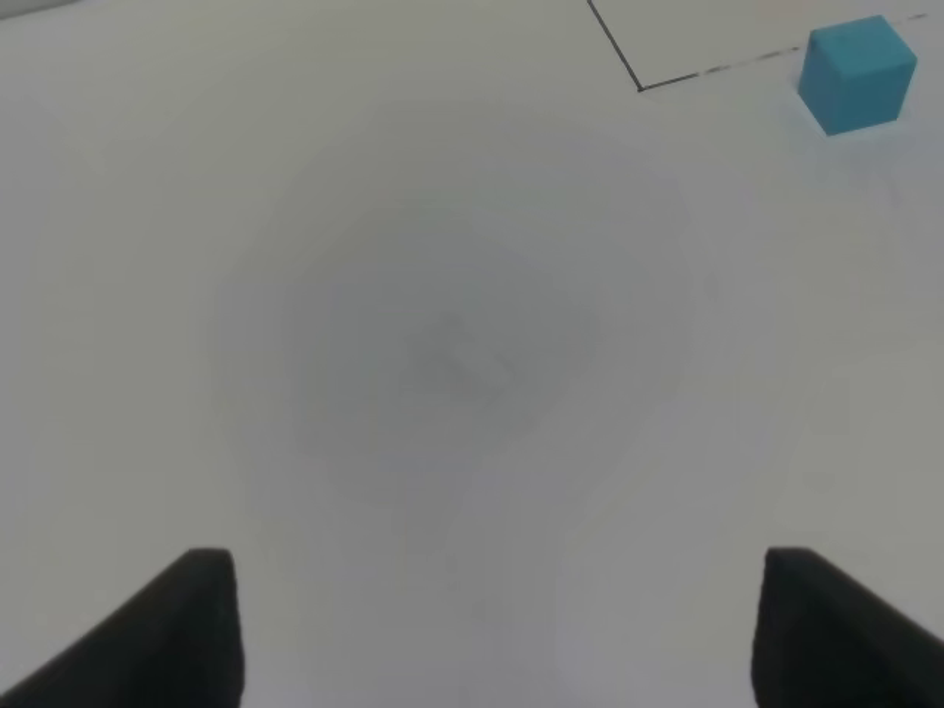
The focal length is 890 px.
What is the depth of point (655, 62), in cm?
48.9
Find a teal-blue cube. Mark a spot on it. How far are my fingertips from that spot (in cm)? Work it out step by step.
Where the fingertips would meet: pixel (504, 577), depth ≈ 12.4 cm
Teal-blue cube: pixel (860, 65), depth ≈ 42.4 cm
Forward = object depth − fingertip depth = 42.4 − 12.4 = 30.0 cm
Right of the fingertips ≈ 17.5 cm
Down from the fingertips ≈ -16.8 cm
Total distance = √(forward² + right² + down²) = √(30.0² + 17.5² + (-16.8)²) = 38.6 cm
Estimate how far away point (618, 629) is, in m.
0.306
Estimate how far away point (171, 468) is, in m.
0.358
